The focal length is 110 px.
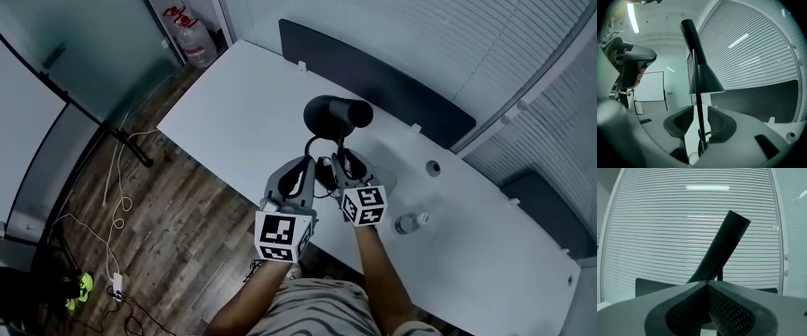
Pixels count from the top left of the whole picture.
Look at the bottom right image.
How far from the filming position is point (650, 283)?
1.936ft

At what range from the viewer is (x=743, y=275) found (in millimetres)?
594

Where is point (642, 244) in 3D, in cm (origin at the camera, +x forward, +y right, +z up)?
(64.5, -37.9, 3.5)

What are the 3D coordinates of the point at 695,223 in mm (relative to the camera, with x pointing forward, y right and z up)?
(622, -39, 169)

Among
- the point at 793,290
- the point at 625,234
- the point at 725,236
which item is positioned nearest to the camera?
the point at 725,236

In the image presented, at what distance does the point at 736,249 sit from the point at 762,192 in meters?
0.427

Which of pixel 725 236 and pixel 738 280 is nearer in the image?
pixel 725 236

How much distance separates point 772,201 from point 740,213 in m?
0.245

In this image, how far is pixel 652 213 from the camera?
645 mm

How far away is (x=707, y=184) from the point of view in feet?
2.031

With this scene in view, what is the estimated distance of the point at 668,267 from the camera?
627mm

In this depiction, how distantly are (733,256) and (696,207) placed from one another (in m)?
0.368

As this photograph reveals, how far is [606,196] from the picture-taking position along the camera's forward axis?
1187 millimetres

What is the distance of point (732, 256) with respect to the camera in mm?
601

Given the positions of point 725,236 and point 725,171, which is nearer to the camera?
point 725,236

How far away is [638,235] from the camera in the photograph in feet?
2.128

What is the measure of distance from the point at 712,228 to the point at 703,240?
8.6 centimetres
